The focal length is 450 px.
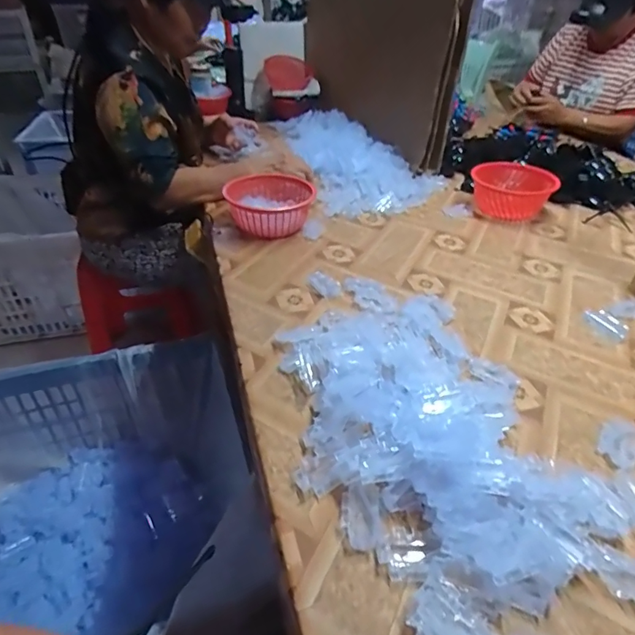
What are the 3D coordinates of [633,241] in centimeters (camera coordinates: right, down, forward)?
(69.8, -16.9, 99.2)

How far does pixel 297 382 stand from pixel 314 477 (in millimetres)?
151

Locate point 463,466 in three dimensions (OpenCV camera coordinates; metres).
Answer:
(0.150, 0.153, 0.460)

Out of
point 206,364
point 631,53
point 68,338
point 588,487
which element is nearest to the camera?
point 588,487

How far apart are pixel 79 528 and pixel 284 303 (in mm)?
760

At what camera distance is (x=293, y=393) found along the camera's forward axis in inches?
23.60

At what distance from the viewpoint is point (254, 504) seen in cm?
79.7

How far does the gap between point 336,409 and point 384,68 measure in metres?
1.29

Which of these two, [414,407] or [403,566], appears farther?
[414,407]

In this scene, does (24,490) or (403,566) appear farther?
(24,490)

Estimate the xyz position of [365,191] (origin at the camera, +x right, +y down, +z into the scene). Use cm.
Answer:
(11.8, -31.3, 111.4)

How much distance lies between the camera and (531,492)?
1.484ft

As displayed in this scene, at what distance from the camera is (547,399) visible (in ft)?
1.99

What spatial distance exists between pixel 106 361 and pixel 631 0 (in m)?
1.76

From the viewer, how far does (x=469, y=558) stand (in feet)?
1.34

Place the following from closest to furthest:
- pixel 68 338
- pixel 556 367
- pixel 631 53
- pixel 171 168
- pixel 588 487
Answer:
pixel 588 487 → pixel 556 367 → pixel 171 168 → pixel 631 53 → pixel 68 338

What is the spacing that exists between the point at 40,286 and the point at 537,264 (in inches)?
64.80

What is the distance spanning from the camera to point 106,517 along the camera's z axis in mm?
1053

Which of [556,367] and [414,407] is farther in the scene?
[556,367]

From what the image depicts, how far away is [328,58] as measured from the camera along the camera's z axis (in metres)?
1.50

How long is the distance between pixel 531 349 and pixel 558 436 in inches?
6.47

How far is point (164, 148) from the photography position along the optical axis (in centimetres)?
102.6

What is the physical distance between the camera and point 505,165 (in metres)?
1.11
